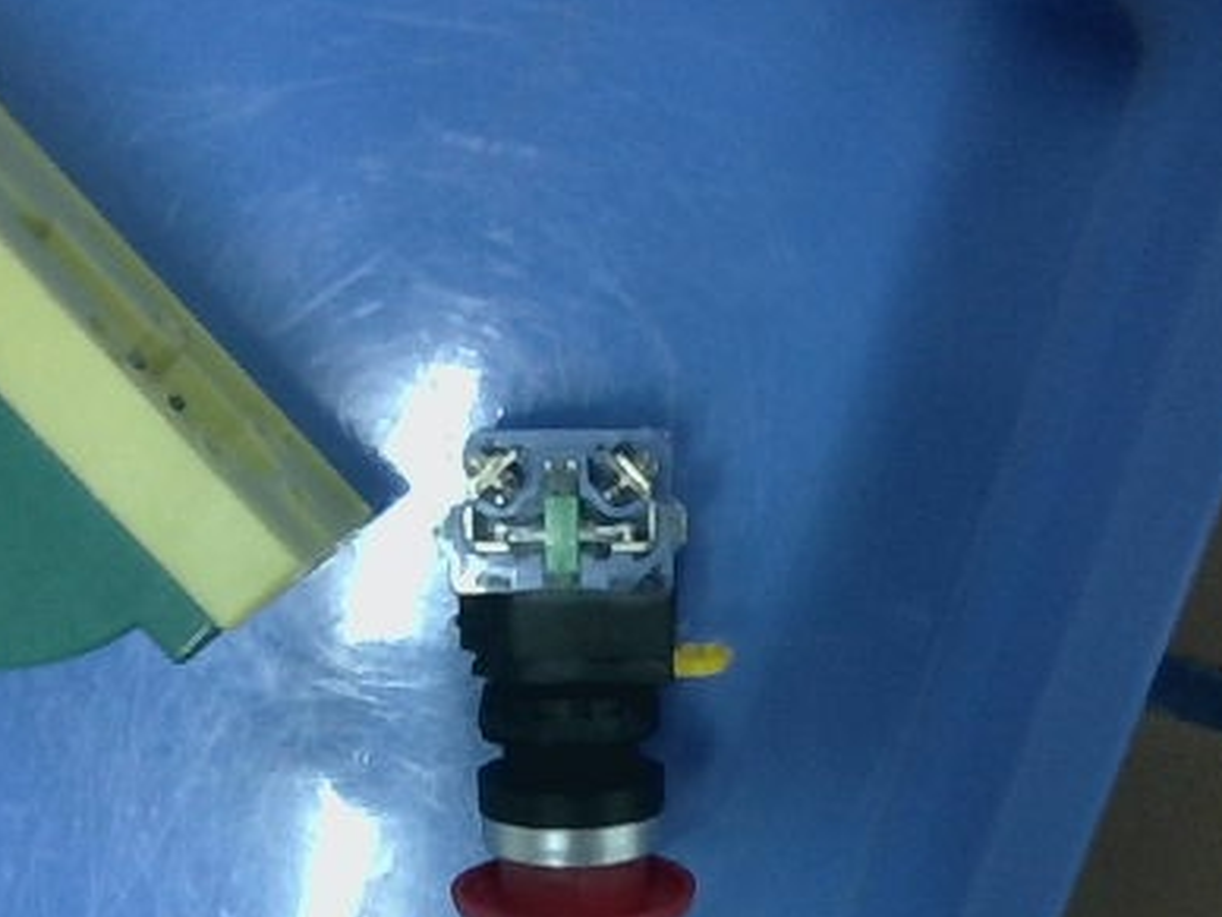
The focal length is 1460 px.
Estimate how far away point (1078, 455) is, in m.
0.22
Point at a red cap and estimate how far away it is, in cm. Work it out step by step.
Location: (527, 905)
Endpoints: (458, 906), (691, 901)
Apparent size = √((691 − 458)² + (906 − 901)²) = 233 px
Physical size ≈ 3.6 cm
Distance = focal length × physical size / apparent size = 1460 × 3.6 / 233 = 22.6 cm
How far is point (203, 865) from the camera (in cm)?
25.3
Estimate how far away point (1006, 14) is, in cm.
21.6
